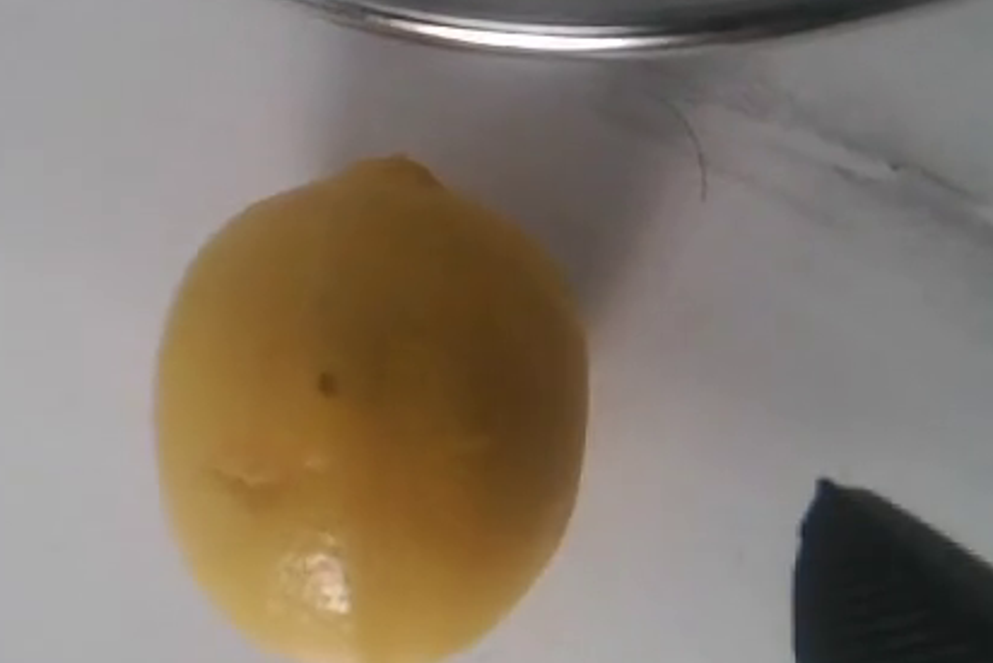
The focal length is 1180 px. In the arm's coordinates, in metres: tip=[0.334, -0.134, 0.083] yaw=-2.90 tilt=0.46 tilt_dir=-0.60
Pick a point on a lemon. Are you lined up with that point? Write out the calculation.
Lemon: at (372, 413)
Spot straight below the gripper: (406, 535)
Offset right in the picture: about -0.004 m
Offset up in the picture: about 0.013 m
Picture right, in the arm's axes = (cos(yaw), sin(yaw)) = (cos(-2.90), sin(-2.90)) = (-0.971, -0.239)
Picture up, in the arm's axes = (-sin(yaw), cos(yaw)) = (0.239, -0.971)
Move = offset right * picture right + offset up * picture up = -0.004 * (-0.971, -0.239) + 0.013 * (0.239, -0.971) = (0.007, -0.012) m
New position = tip + move = (0.334, -0.134) + (0.007, -0.012) = (0.341, -0.146) m
Length of the move = sqrt(0.007^2 + (-0.012)^2) = 0.014 m
Lined up (within 0.02 m)? 0.014 < 0.02, so yes
